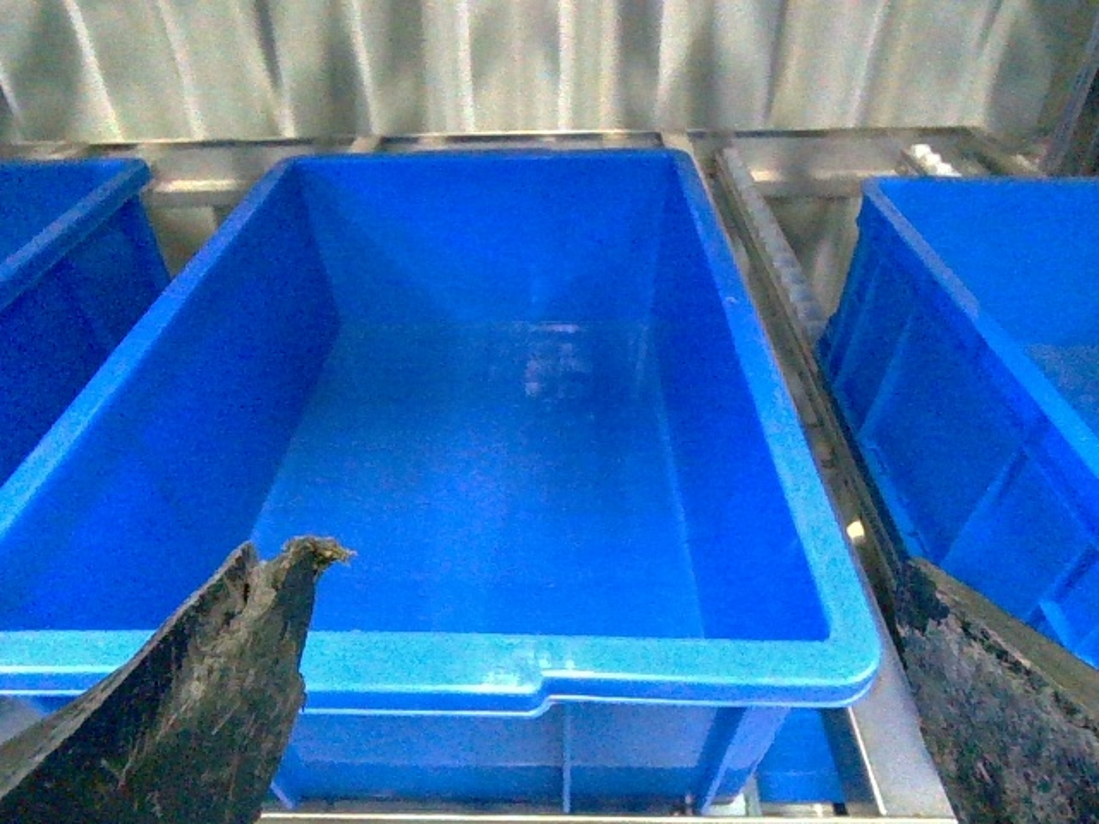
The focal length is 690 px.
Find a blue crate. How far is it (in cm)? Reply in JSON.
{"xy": [486, 368], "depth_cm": 65.9}
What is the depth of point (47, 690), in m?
0.24
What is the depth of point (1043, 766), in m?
0.07
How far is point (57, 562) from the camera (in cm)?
30.0
